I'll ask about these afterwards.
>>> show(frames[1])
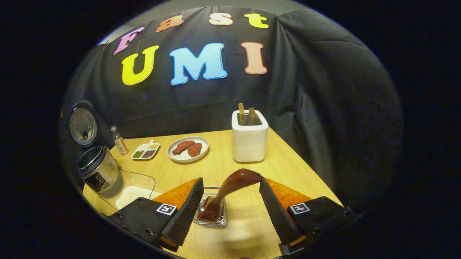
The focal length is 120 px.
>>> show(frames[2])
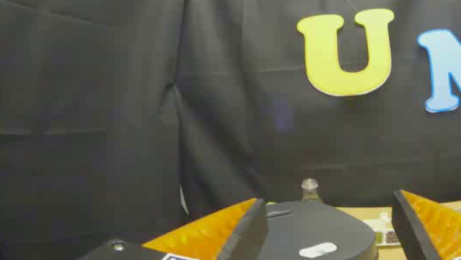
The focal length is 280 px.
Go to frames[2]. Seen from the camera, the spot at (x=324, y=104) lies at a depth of 90.5 cm.
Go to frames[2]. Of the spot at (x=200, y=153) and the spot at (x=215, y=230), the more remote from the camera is the spot at (x=200, y=153).
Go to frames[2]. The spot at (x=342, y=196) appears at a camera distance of 92.6 cm.
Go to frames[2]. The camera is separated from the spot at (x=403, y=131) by 79.1 cm.
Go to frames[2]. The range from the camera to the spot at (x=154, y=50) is 108.2 cm.
